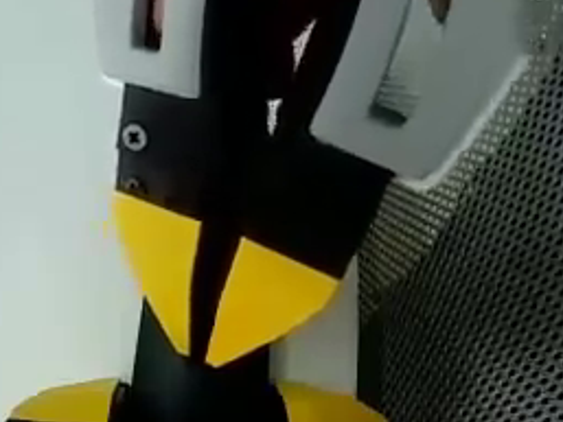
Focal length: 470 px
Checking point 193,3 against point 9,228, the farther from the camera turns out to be point 9,228.
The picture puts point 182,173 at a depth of 103 millimeters.
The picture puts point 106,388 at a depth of 105 millimeters.
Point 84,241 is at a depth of 158 millimeters.
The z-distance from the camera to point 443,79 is 73 millimeters.
